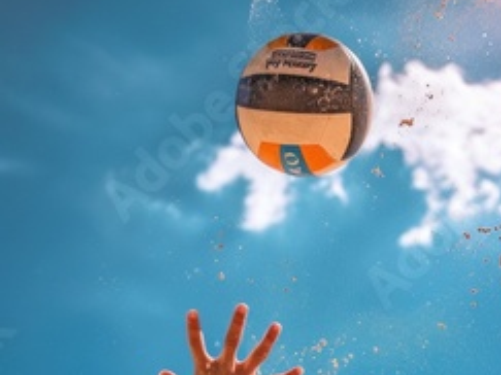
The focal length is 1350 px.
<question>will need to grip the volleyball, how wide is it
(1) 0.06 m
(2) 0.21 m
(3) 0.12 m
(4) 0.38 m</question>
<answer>(2)</answer>
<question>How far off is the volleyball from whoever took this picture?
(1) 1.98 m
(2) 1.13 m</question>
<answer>(1)</answer>
